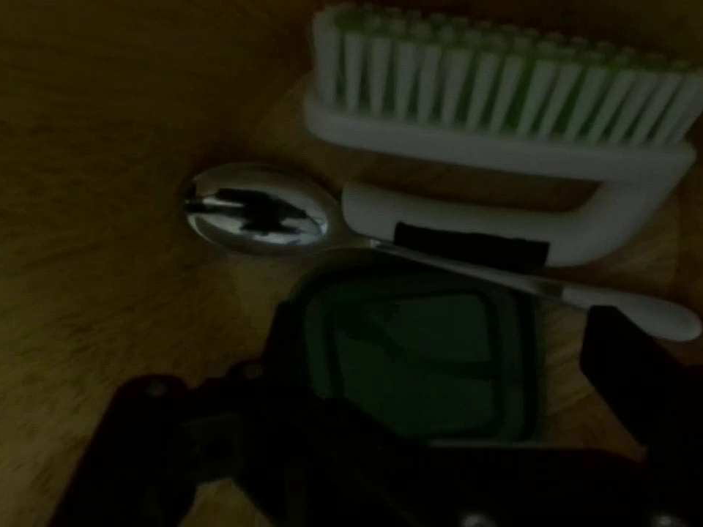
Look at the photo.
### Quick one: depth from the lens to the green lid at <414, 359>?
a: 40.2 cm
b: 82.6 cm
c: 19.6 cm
c

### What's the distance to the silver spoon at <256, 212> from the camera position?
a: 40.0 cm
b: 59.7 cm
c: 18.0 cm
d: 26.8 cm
c

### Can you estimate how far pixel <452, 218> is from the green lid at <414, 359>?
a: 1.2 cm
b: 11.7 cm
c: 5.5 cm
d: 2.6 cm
c

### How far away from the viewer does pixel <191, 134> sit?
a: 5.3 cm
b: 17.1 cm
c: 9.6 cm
b

